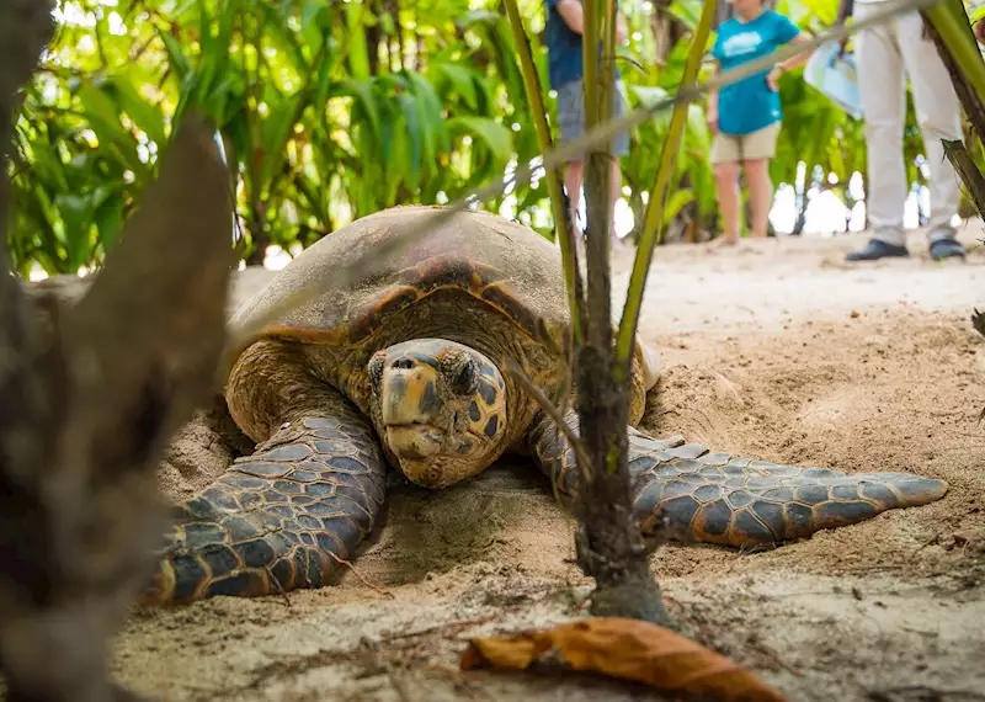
[request] Is the camera closer to point (402, 274) than to the fallen leaf seen at (623, 657)? Answer in JSON.
[reply] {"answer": false}
[request] If I'm looking through this camera, how far away is the sea turtle, in feet? Roughly is fine. Answer in JSON.
[reply] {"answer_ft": 6}
[request] I need to know if point (406, 400) is closer than 4 ft to the camera. Answer in JSON.
[reply] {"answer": false}
